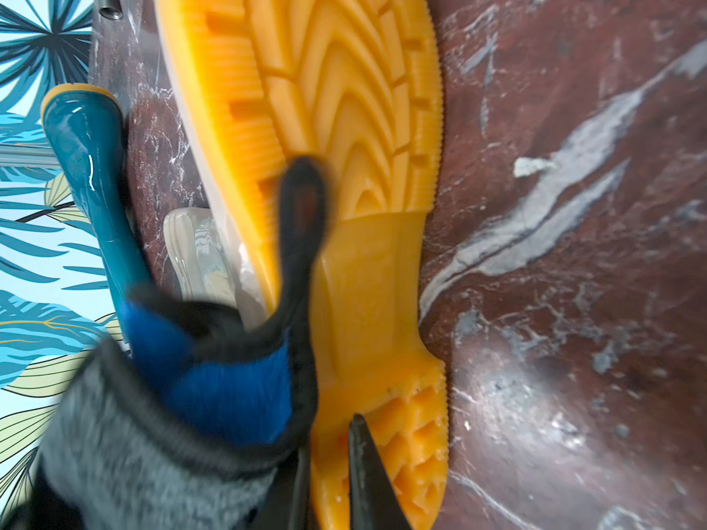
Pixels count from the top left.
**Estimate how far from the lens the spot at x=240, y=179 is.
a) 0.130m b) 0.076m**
b

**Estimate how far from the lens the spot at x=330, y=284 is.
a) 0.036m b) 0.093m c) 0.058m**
b

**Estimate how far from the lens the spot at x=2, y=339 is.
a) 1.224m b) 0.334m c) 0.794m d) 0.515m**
d

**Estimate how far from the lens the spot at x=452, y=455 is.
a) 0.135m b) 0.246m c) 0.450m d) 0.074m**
a

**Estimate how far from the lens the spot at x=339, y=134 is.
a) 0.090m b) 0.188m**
a

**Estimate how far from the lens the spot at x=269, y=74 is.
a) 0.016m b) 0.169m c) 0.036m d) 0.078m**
d

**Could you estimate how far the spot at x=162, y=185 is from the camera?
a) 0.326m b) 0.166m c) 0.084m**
a

